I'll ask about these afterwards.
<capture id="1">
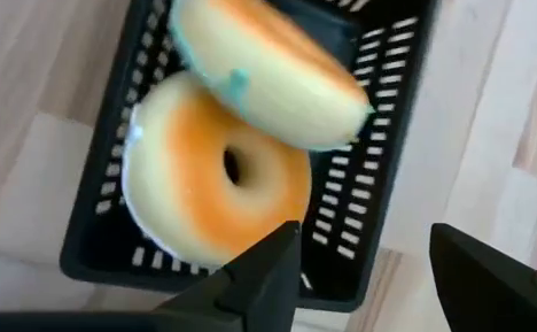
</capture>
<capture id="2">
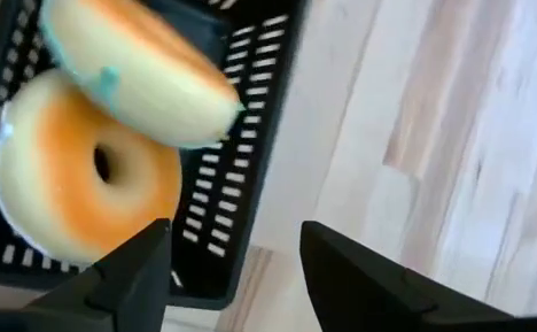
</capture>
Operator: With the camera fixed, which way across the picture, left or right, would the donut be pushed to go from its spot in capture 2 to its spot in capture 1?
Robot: right
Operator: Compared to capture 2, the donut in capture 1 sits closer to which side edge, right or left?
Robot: right
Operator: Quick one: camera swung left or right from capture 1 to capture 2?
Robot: right
